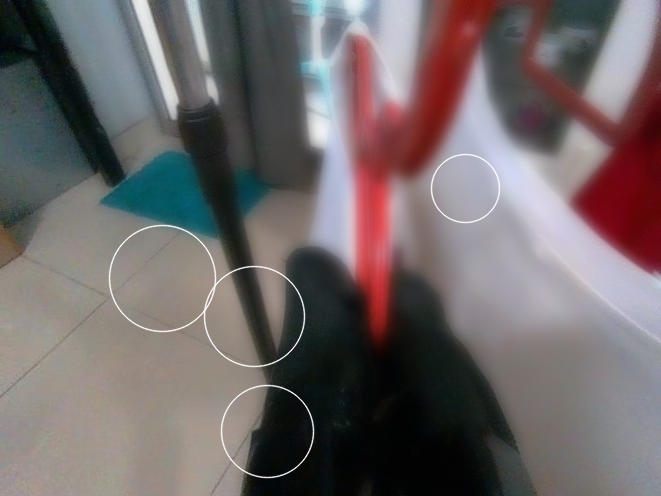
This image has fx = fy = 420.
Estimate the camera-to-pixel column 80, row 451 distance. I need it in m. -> 0.807
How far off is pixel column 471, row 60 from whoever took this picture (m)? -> 0.060
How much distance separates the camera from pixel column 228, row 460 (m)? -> 0.792
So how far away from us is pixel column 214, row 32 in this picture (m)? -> 0.985
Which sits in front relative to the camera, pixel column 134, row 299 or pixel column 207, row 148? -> pixel column 207, row 148
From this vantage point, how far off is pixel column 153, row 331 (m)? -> 0.993
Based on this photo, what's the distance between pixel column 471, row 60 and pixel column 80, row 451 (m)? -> 1.007
